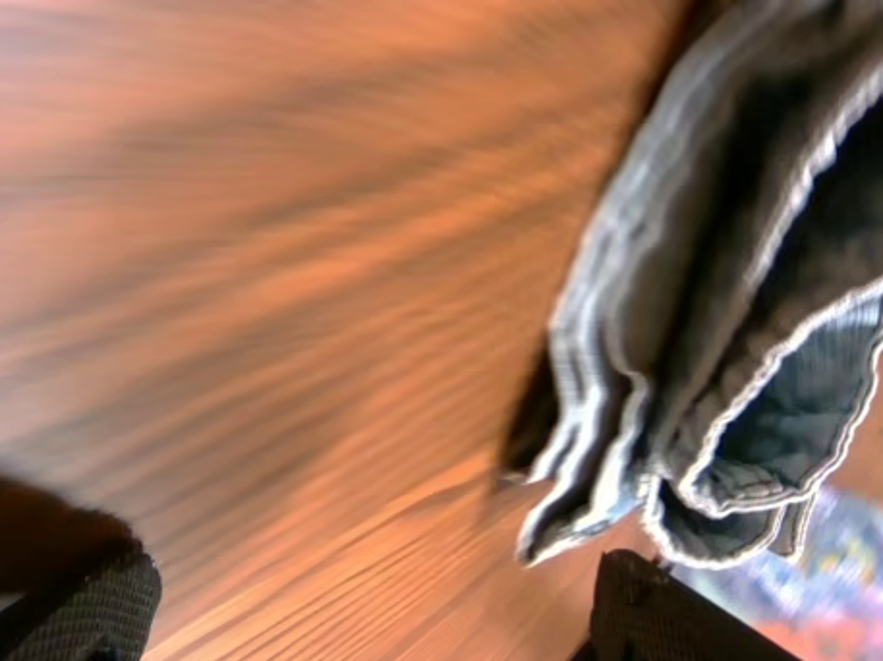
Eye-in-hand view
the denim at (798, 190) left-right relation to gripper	Right.
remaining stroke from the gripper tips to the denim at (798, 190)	78 mm.
